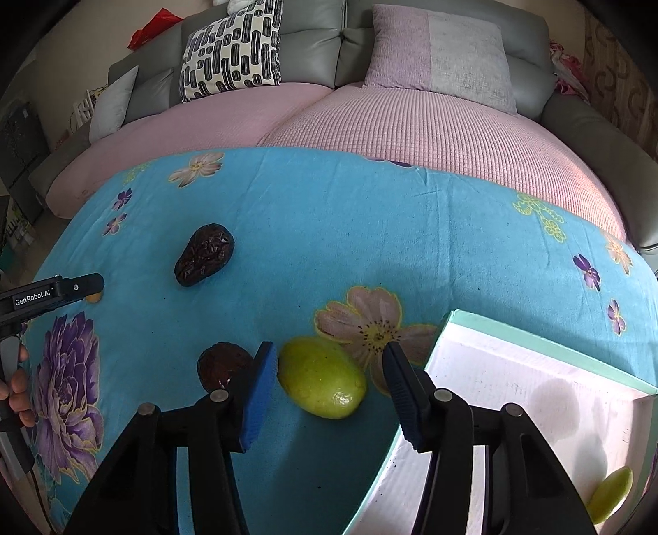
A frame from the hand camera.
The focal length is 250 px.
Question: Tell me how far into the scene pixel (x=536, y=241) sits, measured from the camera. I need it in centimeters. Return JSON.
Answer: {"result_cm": 18.3}

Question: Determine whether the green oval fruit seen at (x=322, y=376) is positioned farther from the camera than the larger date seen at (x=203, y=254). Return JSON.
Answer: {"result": false}

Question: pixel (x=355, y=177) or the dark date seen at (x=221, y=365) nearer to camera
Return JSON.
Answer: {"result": "dark date seen at (x=221, y=365)"}

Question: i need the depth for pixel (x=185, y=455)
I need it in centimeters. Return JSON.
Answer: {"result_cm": 11.1}

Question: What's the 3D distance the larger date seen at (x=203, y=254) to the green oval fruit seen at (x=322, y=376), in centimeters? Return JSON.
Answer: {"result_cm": 12.8}

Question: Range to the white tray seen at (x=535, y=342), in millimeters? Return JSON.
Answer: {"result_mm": 109}

